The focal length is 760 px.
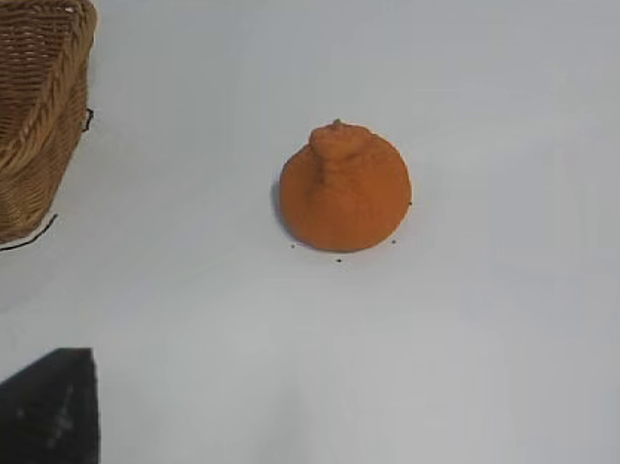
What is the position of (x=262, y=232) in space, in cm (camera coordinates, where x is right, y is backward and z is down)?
(-3.1, -49.7, 0.0)

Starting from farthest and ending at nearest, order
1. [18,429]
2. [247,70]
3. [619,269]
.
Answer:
[247,70]
[619,269]
[18,429]

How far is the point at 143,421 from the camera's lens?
41.0 cm

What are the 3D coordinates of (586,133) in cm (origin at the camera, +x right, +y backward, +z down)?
(19.6, -52.7, -7.0)

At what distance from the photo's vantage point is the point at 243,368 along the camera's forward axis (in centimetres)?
42.5

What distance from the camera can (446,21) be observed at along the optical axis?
0.65 m

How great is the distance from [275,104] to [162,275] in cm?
18.1

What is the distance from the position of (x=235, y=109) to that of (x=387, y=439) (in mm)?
309

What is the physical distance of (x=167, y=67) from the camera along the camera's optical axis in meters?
0.65

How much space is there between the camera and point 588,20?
0.63 m

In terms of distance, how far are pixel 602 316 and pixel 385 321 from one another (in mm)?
121

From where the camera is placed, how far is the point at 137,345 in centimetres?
44.6

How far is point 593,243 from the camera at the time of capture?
0.45m

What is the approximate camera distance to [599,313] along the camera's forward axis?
0.42 m

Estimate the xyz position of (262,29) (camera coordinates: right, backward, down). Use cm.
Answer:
(-4.2, -68.0, -18.1)

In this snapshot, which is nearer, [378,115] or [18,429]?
[18,429]

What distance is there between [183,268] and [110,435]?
0.11m

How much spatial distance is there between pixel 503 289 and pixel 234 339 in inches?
6.20

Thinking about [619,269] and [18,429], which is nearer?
[18,429]

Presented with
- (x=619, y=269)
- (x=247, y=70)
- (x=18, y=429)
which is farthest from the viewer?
(x=247, y=70)

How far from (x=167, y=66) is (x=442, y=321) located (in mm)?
354

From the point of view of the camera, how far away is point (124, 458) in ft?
1.30

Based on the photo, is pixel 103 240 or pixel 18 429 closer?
pixel 18 429
